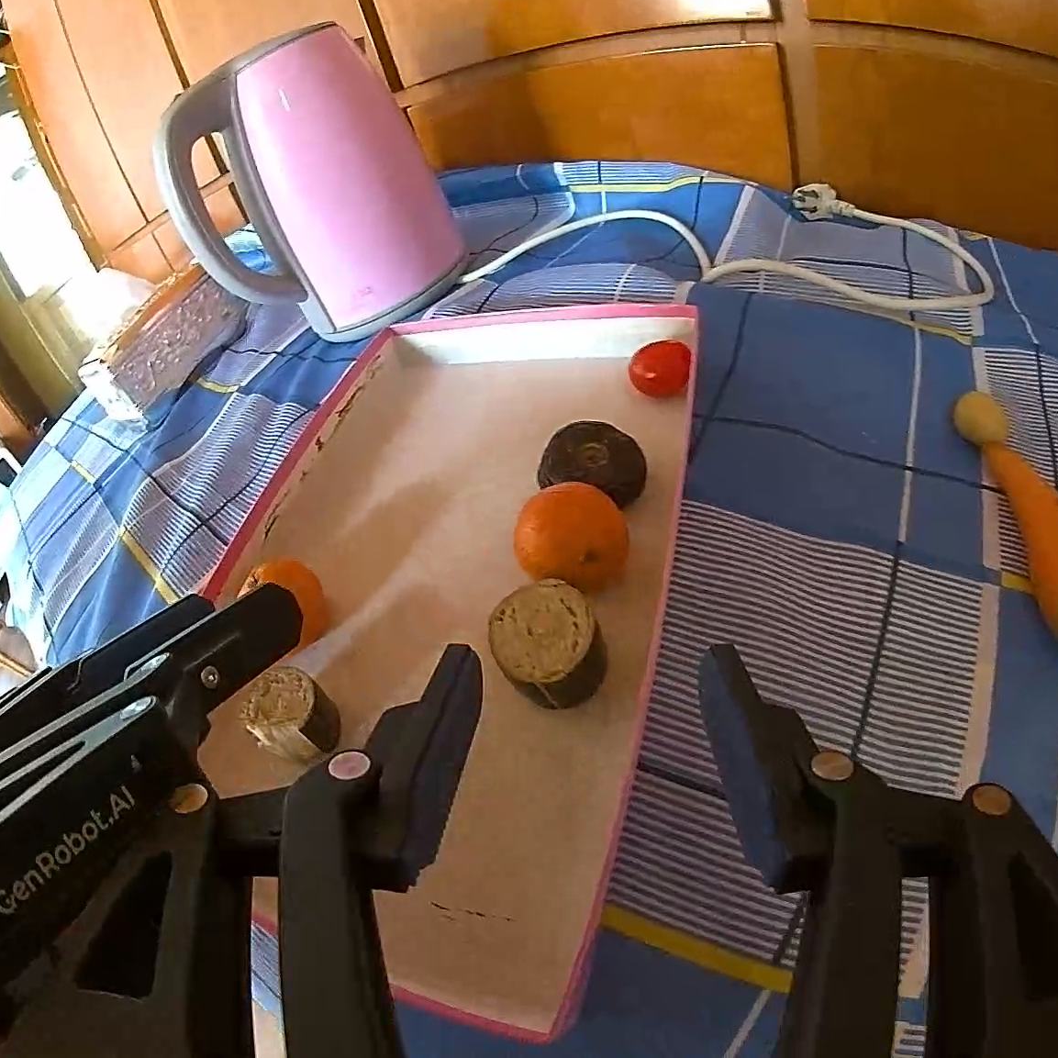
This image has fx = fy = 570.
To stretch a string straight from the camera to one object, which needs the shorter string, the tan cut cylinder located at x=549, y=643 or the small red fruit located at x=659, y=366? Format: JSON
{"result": "the tan cut cylinder"}

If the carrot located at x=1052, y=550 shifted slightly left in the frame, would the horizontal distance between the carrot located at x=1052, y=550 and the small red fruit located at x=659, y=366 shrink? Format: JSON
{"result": "yes"}

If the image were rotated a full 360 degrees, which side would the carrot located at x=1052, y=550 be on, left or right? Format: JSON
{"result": "right"}

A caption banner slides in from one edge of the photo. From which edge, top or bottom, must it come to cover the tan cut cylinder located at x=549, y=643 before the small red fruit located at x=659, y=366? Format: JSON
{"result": "bottom"}

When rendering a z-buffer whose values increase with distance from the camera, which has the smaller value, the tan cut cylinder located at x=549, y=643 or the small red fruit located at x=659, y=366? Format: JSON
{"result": "the tan cut cylinder"}

